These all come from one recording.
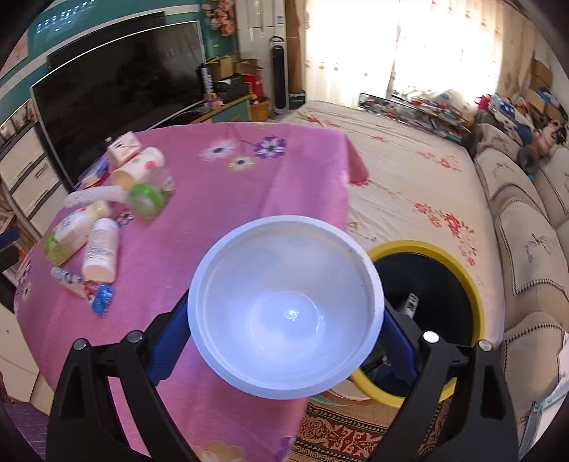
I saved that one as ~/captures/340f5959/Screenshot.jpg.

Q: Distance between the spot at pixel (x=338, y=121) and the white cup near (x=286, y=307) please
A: Just about 195.0 cm.
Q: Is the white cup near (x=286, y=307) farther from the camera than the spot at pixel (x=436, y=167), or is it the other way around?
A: Looks like the spot at pixel (x=436, y=167).
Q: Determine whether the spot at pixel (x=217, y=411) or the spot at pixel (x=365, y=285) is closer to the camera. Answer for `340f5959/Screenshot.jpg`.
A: Looks like the spot at pixel (x=365, y=285).
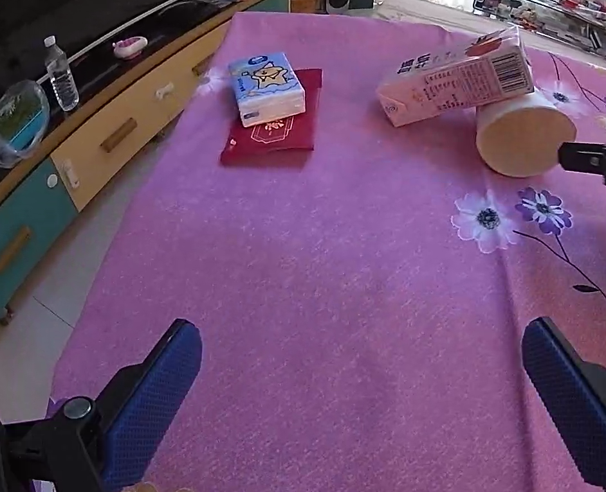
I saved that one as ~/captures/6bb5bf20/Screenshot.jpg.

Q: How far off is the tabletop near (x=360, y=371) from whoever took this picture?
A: Close to 19.1 cm.
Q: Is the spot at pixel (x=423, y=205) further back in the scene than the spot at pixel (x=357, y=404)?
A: Yes
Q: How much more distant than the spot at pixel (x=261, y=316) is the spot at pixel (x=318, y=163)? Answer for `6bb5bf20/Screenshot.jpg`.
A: My estimate is 7.1 cm.
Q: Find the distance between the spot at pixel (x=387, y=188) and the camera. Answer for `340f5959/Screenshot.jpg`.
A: 109.0 cm or so.
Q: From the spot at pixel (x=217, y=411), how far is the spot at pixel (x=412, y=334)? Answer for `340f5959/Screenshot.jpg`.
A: roughly 16.5 cm
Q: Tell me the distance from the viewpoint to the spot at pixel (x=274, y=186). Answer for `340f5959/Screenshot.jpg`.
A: Close to 29.8 cm.
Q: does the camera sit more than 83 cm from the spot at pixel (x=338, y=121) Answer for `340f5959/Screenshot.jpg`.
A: Yes
